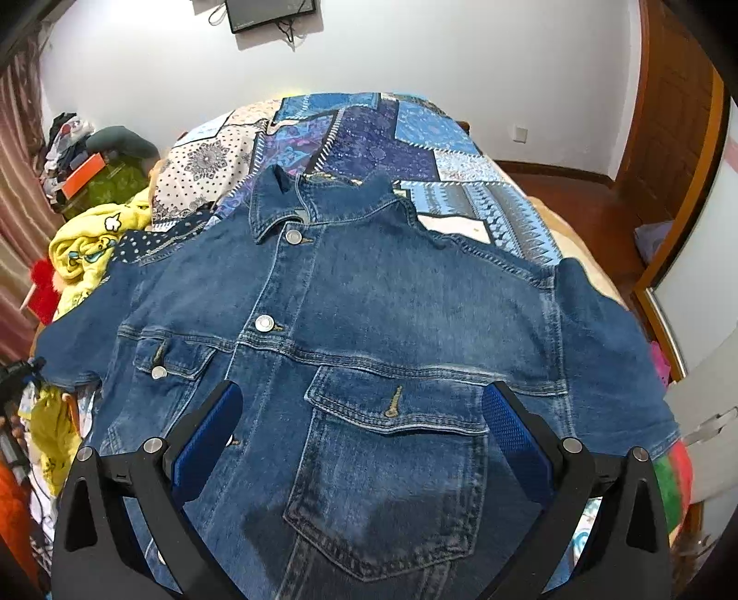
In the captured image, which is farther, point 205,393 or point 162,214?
point 162,214

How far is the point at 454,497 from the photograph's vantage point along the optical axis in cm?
13.3

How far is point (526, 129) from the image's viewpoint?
117.8 cm

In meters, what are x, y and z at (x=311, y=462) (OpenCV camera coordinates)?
(-0.030, 0.099, 0.159)

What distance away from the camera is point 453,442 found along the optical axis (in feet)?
0.531

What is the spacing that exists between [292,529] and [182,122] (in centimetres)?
171.9

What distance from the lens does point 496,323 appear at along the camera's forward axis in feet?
0.710

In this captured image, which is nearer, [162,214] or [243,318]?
[243,318]

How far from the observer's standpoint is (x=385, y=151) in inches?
18.48

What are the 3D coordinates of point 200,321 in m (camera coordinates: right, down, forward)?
(-0.153, 0.015, 0.244)

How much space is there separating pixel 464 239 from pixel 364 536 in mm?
275

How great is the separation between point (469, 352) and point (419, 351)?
0.040 meters

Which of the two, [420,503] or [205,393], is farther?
[205,393]

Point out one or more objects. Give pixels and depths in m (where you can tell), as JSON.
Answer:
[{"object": "patchwork quilt", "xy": [369, 134], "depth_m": 0.470}, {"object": "flap pocket", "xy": [392, 415], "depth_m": 0.177}, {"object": "wall screen", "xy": [272, 14]}, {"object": "wooden door", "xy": [668, 115]}, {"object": "blue denim jacket", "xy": [369, 300], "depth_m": 0.246}]

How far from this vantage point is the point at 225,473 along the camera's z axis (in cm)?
14.8

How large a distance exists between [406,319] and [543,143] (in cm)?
175.2

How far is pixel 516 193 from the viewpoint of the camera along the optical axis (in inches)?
14.18

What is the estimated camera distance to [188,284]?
0.917 feet
